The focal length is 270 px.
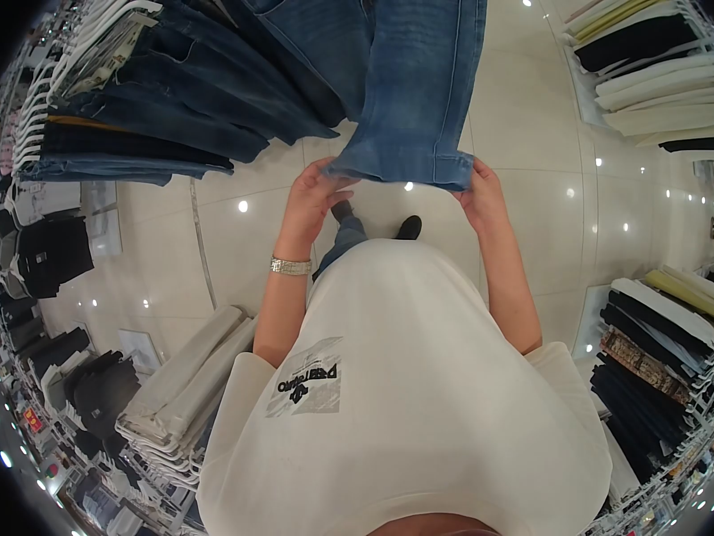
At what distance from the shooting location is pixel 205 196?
58.52 inches

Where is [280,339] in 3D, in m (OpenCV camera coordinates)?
(-0.120, 0.111, 0.405)

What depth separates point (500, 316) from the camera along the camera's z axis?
402 millimetres

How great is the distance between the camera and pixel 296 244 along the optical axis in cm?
40.9

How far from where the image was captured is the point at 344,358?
250 mm

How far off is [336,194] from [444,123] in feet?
1.232

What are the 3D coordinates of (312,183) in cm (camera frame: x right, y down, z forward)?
(-7.4, -13.6, 42.3)

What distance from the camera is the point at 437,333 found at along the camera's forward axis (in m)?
0.272

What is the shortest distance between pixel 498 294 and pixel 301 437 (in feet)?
1.182

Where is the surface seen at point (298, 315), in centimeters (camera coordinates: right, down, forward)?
(-9.3, 7.4, 42.3)

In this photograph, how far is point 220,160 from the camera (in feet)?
3.535

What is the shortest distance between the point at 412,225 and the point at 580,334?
1513 mm

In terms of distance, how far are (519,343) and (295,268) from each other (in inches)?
15.22

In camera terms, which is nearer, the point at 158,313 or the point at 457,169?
the point at 457,169

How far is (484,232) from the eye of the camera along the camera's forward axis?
405mm

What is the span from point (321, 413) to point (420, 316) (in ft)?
0.492

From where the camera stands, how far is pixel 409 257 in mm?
398

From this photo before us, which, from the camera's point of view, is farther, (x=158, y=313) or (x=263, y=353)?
(x=158, y=313)

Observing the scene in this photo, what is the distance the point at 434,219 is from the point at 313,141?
2.625 feet

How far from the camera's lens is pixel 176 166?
0.946 meters
